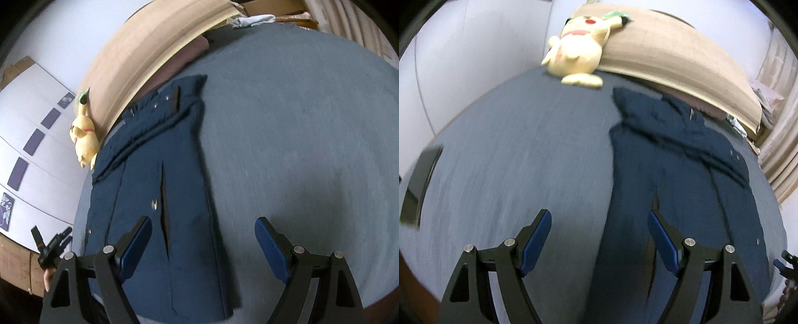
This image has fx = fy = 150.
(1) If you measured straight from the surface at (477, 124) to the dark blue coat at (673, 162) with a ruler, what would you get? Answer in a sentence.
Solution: I get 0.399 meters.
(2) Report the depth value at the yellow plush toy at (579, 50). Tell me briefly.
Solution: Around 0.379 meters.
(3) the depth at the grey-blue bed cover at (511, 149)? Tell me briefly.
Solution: 0.211 meters, roughly.
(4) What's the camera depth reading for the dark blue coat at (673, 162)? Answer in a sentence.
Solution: I'd estimate 0.266 meters.
